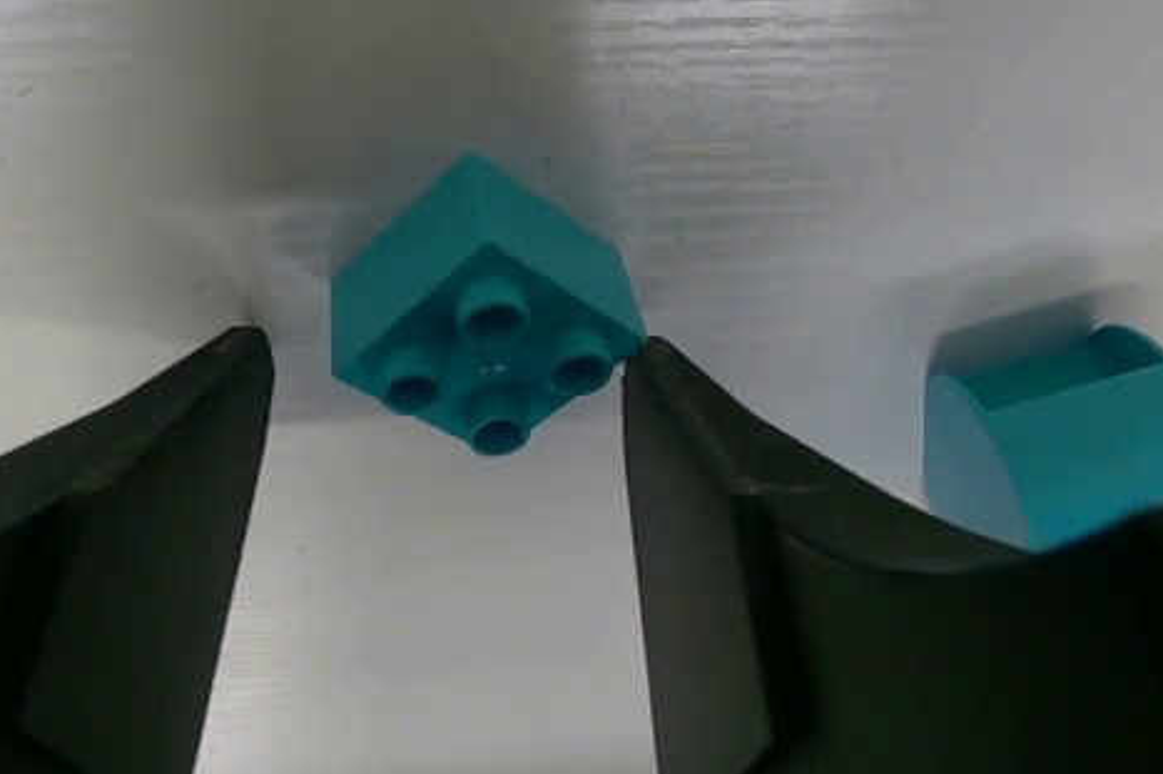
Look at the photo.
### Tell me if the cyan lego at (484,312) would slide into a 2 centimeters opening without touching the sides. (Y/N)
N

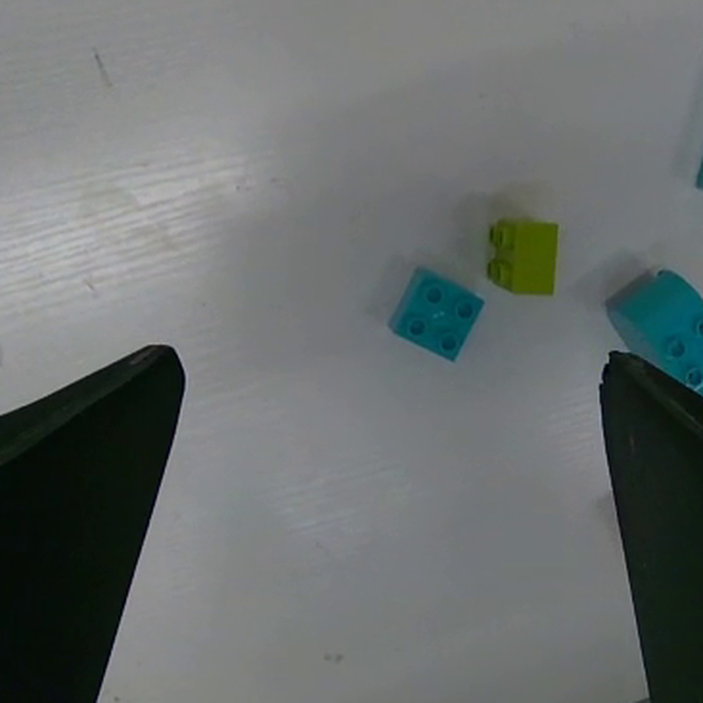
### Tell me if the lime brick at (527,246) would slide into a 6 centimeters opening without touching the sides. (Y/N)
Y

